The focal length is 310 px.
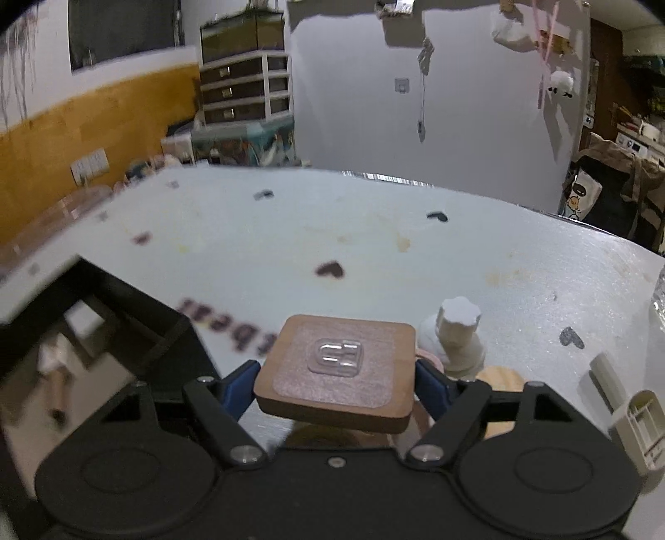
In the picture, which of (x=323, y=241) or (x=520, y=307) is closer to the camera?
(x=520, y=307)

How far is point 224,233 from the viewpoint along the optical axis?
0.365 m

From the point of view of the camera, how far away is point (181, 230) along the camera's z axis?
15.03 inches

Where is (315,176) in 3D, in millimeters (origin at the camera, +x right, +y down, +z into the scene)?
(-40, -188, 494)

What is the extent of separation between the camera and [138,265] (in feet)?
1.057

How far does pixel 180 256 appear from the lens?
33.0cm

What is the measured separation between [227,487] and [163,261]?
34.6 centimetres

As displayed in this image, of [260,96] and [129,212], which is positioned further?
[260,96]

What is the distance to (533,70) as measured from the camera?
2.240ft

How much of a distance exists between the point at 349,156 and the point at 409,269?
104.2 cm

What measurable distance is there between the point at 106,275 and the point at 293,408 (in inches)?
7.81

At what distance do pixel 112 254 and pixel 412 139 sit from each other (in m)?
1.052

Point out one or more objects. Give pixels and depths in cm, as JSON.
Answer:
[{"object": "square wooden block", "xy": [339, 374], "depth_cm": 11.7}, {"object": "table", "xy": [374, 249], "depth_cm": 32.2}]

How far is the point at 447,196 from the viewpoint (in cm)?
41.9

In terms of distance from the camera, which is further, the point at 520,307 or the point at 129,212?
the point at 129,212

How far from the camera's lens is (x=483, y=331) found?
227 millimetres

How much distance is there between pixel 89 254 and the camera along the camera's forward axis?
357 millimetres

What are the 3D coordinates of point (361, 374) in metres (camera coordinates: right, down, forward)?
(0.009, 0.033, 0.116)
